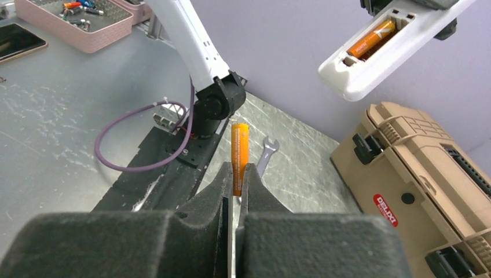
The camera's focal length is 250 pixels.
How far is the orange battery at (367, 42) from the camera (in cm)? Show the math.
Actual size ≈ 4.2 cm
Edges: (351, 55), (394, 22)
Apparent size = √((394 - 351)² + (55 - 22)²) = 54 px
Depth = focal length × actual size / apparent size = 250 × 4.2 / 54 = 19.4 cm
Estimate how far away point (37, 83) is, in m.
0.456
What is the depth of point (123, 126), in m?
0.477
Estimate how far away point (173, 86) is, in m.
0.618
